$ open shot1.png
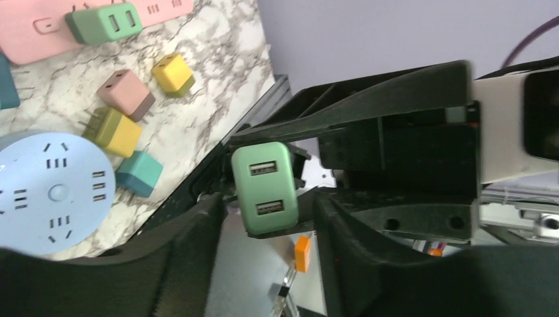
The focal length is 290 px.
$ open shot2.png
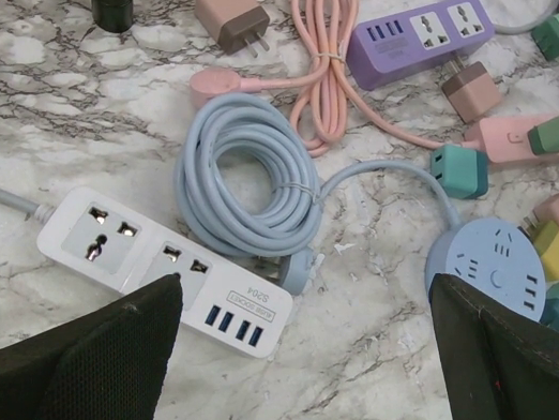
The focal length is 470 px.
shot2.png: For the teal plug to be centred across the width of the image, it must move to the left.
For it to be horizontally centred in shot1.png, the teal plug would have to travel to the right.
